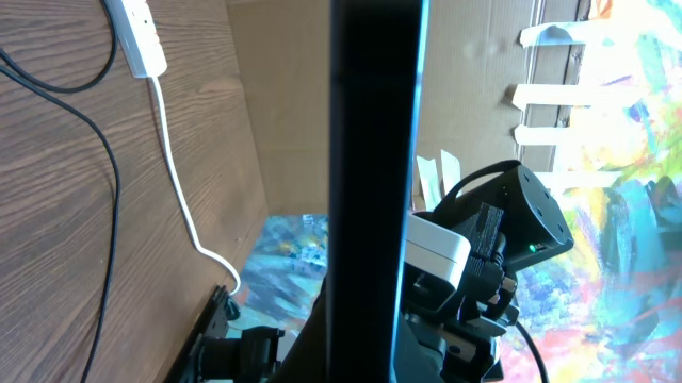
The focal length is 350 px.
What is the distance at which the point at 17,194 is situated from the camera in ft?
1.041

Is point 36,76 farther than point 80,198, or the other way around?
point 80,198

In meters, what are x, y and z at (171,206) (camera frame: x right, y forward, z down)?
(-0.277, 0.559, 0.024)

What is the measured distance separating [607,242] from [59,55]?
4.537 ft

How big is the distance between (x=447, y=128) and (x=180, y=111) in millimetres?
664

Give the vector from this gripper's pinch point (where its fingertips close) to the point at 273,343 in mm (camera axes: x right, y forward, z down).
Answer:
(-104, 435, 199)

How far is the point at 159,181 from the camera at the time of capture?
53.1 cm

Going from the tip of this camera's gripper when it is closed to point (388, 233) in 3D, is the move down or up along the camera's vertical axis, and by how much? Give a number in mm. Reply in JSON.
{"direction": "up", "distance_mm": 28}

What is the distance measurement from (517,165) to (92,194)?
1.457 feet

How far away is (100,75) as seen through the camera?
423mm

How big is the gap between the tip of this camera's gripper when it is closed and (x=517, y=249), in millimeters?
168

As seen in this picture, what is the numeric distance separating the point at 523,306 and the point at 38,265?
4.291 ft

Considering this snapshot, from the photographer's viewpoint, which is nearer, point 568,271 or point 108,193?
point 108,193

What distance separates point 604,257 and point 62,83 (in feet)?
4.613

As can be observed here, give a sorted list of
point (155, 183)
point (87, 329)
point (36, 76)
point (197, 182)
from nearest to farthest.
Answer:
point (36, 76), point (87, 329), point (155, 183), point (197, 182)

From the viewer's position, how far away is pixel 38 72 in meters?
0.345

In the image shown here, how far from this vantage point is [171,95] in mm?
574

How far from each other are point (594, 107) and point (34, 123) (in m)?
1.134

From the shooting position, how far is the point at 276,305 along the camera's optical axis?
125.6cm

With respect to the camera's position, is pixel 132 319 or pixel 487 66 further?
pixel 487 66

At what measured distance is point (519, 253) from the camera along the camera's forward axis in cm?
22.0

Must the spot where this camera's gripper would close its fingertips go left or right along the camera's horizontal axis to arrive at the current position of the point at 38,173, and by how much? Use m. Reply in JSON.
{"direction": "left", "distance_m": 0.298}

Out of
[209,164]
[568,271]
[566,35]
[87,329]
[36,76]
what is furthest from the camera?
[568,271]

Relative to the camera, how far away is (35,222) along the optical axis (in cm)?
33.3

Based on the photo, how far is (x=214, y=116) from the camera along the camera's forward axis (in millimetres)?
734

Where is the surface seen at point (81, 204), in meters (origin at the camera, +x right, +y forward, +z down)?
(-0.294, 0.387, 0.014)

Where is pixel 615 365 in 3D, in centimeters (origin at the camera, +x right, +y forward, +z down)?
(104.1, 130.4, 66.0)
